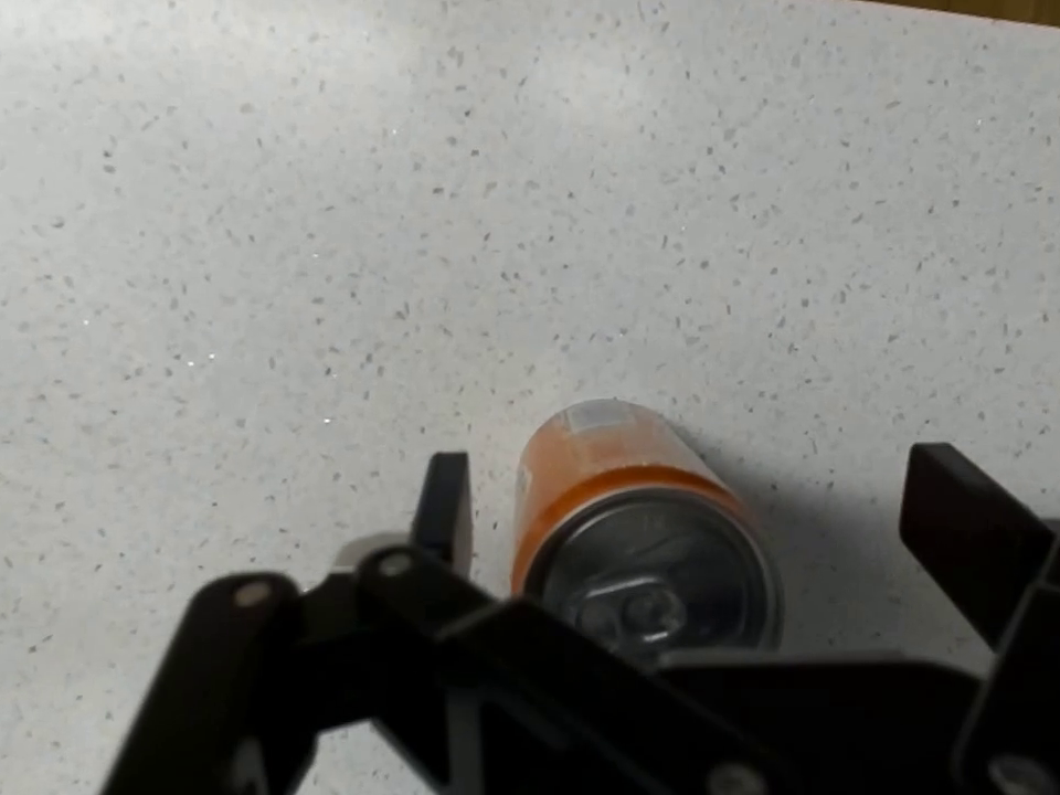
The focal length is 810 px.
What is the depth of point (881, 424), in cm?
26.6
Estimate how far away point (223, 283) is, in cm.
25.5
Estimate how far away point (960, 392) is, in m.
0.265
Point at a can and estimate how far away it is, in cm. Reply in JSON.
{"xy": [639, 553], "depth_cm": 16.2}
